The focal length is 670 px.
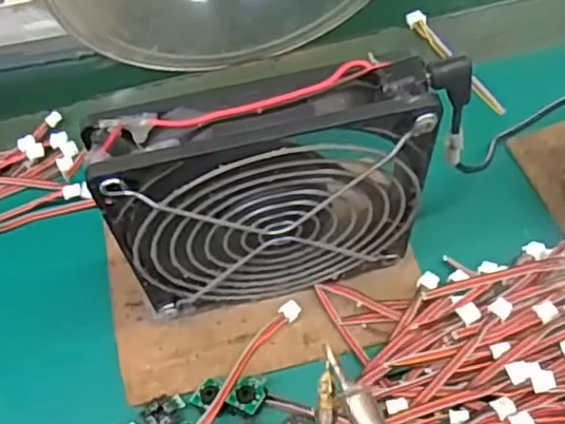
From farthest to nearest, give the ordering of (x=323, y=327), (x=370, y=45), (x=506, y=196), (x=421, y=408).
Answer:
(x=370, y=45) > (x=506, y=196) > (x=323, y=327) > (x=421, y=408)

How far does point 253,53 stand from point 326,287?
0.154m

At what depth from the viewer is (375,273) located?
0.320 metres

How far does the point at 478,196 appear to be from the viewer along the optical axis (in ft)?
1.151

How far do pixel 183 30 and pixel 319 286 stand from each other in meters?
0.161

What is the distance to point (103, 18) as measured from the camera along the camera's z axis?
0.337m

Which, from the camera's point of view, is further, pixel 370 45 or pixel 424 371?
pixel 370 45

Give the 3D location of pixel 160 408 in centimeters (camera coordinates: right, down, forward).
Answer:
(-5.3, 8.5, 29.0)

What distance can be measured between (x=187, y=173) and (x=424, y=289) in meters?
0.133

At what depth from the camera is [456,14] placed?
419mm

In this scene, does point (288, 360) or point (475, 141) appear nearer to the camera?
point (288, 360)

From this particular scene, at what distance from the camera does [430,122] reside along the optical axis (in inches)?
8.82

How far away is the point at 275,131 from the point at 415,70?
0.165 ft

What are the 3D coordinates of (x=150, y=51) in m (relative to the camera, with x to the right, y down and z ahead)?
(-0.072, -0.088, 0.368)

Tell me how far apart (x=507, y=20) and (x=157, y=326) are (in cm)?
27.8

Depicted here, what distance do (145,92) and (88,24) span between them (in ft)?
0.218

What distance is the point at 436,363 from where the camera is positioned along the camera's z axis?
0.283 meters

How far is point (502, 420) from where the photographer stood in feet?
0.884

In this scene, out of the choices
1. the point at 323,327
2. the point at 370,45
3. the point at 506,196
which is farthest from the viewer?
the point at 370,45

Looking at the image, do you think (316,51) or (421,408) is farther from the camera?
(316,51)

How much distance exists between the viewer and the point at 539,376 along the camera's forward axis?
0.880 ft

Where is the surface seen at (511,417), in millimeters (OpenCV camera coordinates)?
(92, 82, 269)

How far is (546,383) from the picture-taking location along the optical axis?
267 mm
